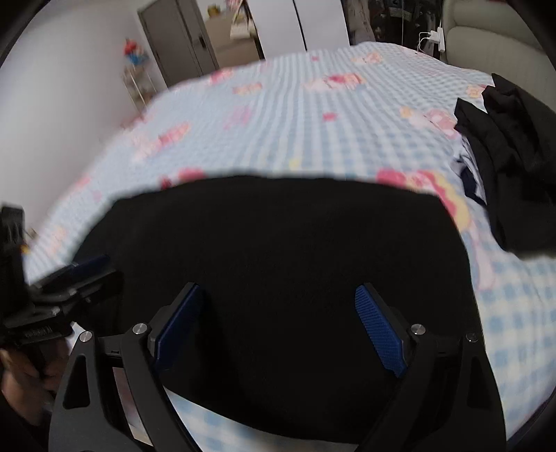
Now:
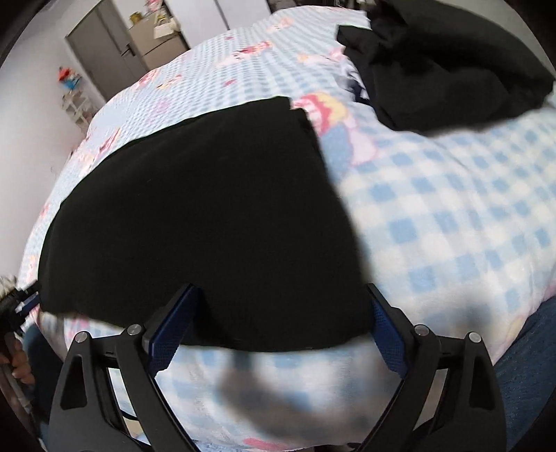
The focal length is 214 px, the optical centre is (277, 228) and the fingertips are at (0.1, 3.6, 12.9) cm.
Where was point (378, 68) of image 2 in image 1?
[503, 178]
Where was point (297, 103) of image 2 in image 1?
[415, 178]
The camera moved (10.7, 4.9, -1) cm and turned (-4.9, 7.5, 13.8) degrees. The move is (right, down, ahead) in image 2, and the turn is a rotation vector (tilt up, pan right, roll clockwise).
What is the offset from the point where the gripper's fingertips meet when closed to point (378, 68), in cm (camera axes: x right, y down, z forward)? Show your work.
Match in image 1: (503, 178)
Lens distortion: too large to triangulate
Depth ≈ 16.7 cm
Right of the camera ≈ 11.1 cm
Down from the camera ≈ -17.7 cm
Offset = (right, down, depth) - fingertips = (11.1, -17.7, 16.7) - (0.1, 3.6, 12.9) = (11.0, -21.3, 3.8) cm
Between the fingers? no
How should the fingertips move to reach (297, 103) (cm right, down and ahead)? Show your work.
Match in image 1: (415, 178)
Lens distortion: too large to triangulate
Depth ≈ 25.0 cm
Right of the camera ≈ 2.7 cm
Down from the camera ≈ -16.7 cm
Offset = (right, down, depth) - fingertips = (2.7, -16.7, 25.0) - (0.1, 3.6, 12.9) = (2.6, -20.3, 12.1) cm
Between the fingers? no
